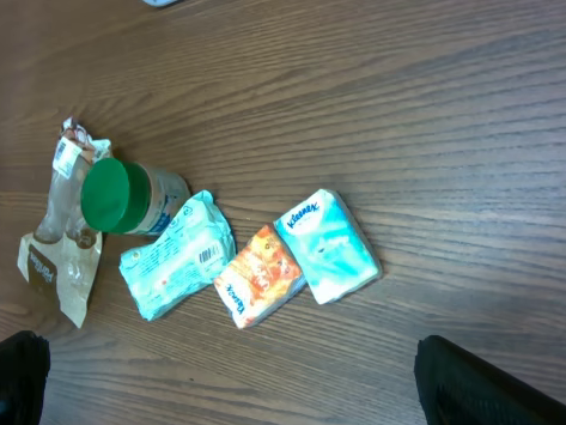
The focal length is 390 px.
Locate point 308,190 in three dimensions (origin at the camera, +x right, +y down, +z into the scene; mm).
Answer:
(20, -18, 330)

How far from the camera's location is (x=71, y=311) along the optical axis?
1.467 ft

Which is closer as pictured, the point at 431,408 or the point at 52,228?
the point at 431,408

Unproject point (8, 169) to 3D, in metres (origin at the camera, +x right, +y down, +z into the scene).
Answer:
(-0.426, -0.067, 0.556)

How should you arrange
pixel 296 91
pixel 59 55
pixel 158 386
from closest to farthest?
pixel 296 91 → pixel 158 386 → pixel 59 55

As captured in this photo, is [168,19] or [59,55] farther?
[59,55]

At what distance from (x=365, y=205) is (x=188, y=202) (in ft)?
0.52

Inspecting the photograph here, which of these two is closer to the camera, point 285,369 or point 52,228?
point 285,369

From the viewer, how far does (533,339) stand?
10.02 inches

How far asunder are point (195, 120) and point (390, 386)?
0.29m

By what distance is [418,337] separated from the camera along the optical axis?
28.2 cm

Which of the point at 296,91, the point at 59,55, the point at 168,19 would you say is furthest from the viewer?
the point at 59,55

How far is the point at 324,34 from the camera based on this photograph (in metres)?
0.34

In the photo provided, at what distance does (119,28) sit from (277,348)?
0.42 metres

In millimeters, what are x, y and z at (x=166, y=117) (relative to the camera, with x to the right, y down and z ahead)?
(-127, -103, 412)

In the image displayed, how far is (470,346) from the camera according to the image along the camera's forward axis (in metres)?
0.27

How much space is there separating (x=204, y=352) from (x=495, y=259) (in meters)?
0.25

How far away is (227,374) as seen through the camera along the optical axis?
0.35 m

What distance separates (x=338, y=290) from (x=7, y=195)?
53.7cm

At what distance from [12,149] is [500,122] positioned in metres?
0.63

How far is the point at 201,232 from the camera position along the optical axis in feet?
1.15

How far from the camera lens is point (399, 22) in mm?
310

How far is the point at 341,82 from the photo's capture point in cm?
32.6
